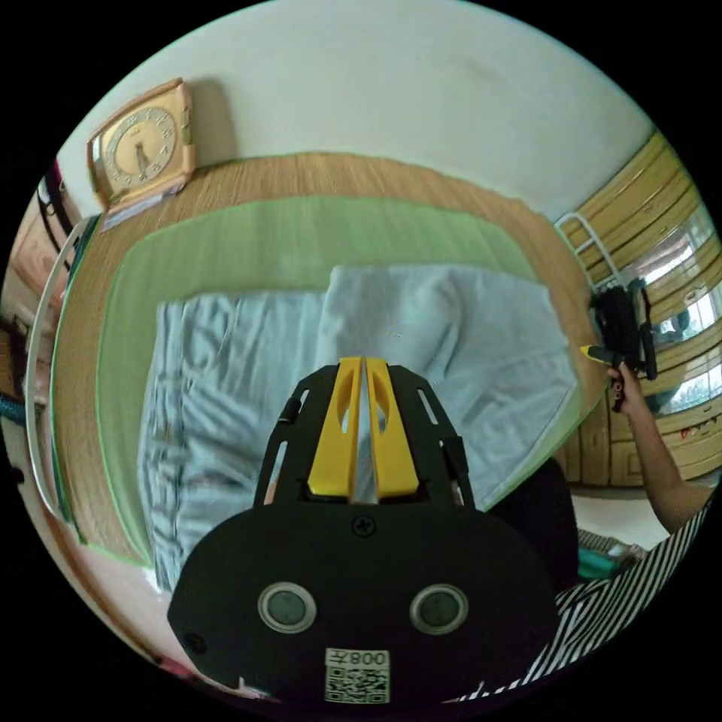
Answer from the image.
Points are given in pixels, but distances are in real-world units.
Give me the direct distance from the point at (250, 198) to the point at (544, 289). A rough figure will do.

approx. 1.06m

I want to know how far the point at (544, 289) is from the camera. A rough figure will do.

approx. 0.62m

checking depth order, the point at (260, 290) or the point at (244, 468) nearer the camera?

the point at (244, 468)

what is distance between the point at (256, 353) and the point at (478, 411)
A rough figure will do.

approx. 0.45m

